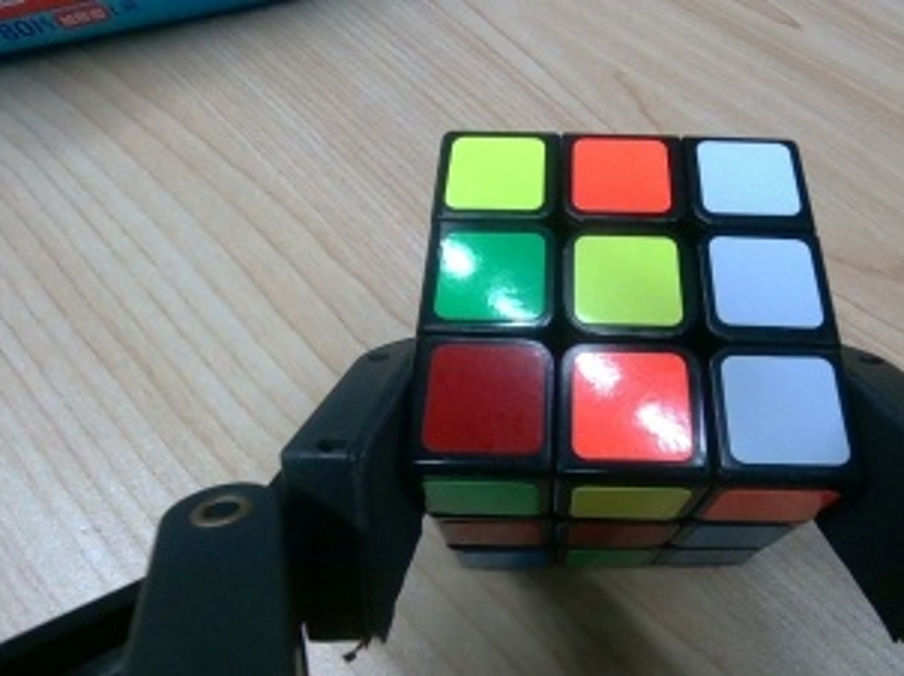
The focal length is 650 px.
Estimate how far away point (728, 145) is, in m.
0.086
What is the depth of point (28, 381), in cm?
14.2
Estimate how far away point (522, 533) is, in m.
0.088
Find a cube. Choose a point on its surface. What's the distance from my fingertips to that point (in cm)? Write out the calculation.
Where the fingertips would meet: pixel (601, 396), depth ≈ 11.2 cm
Cube: pixel (627, 285), depth ≈ 7.7 cm
Forward = object depth − fingertip depth = 7.7 − 11.2 = -3.5 cm
Right of the fingertips ≈ 0.0 cm
Down from the fingertips ≈ -1.5 cm
Total distance = √(forward² + right² + down²) = √((-3.5)² + 0.0² + (-1.5)²) = 3.8 cm
